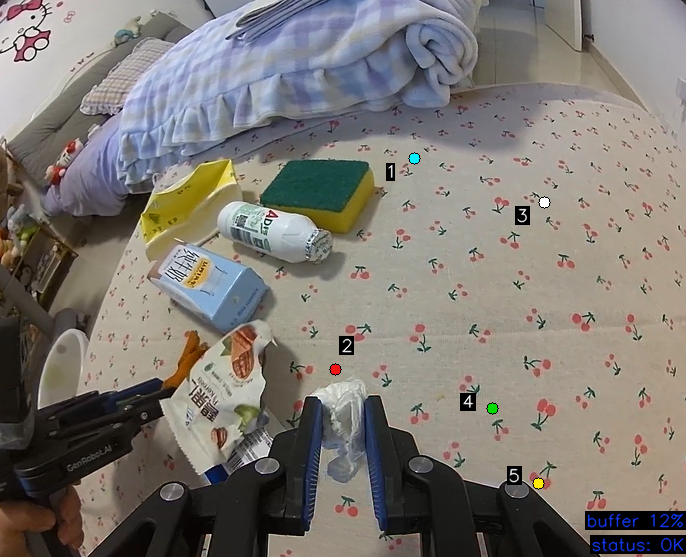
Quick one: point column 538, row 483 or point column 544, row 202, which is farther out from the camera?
As for point column 544, row 202 and point column 538, row 483, the farther away is point column 544, row 202.
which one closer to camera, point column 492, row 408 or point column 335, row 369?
Looking at point column 492, row 408 and point column 335, row 369, what sits nearer the lens is point column 492, row 408.
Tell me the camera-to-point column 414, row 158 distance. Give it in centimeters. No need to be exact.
Point column 414, row 158 has a depth from the camera of 28cm.
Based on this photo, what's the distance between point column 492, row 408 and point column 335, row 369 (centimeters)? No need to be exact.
The direct distance between point column 492, row 408 and point column 335, row 369 works out to 10cm.
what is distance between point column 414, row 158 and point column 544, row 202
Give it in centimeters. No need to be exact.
Point column 414, row 158 and point column 544, row 202 are 13cm apart.
